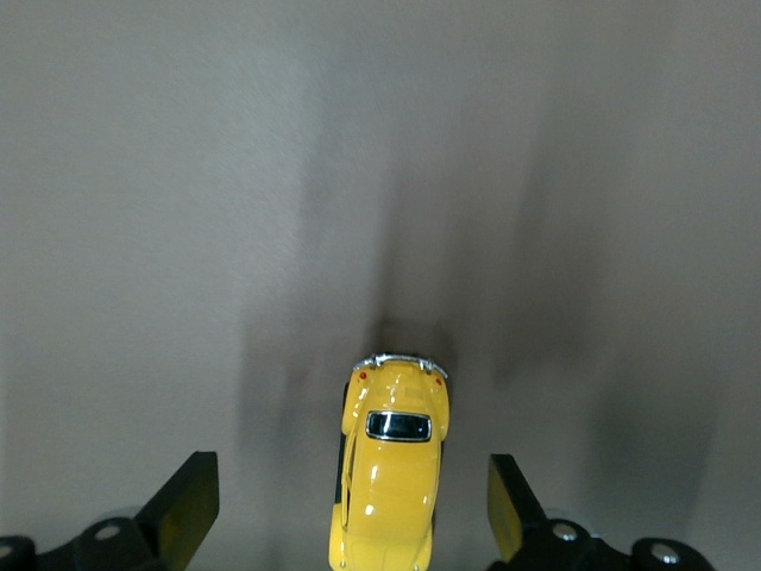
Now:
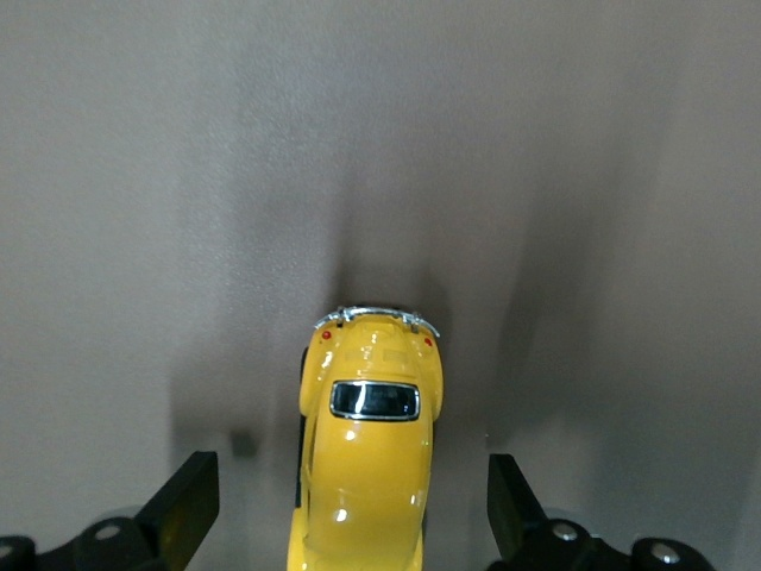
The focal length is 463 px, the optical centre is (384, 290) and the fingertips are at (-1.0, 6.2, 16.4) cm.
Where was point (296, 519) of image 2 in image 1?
[336, 511]
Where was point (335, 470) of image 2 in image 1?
[367, 477]
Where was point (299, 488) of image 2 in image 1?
[339, 487]
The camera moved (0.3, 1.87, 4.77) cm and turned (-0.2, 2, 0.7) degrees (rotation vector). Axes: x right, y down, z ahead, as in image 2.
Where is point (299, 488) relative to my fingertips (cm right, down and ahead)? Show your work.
Same point in image 1: (339, 487)
Lens distortion: small
With the camera's turn undone = (339, 487) rotated by (0.2, -2, -0.7) degrees = (325, 486)
Disparity in x = 325 − 299 = 26 px
Pixels from centre = 325 − 384 = -59 px
Depth = (focal length × move right − pixels from centre × move ahead) / disparity = (463 × 0.3 − (-59) × 4.77) / 26 = (138.9 − (-281.43)) / 26 = 420.33 / 26 = 16.2 cm
Right of the camera = (x − centre x) × depth / focal length = (299 − 384) × 16.2 / 463 = -3.0 cm
Down from the camera = (y − centre y) × depth / focal length = (488 − 290) × 16.2 / 463 = 6.9 cm
Offset = (right, down, depth) − fingertips = (-3.0, 6.9, 16.2) − (-1.0, 6.2, 16.4) = (-2.0, 0.7, -0.2) cm
If I closed now, would that point be between the fingertips? yes
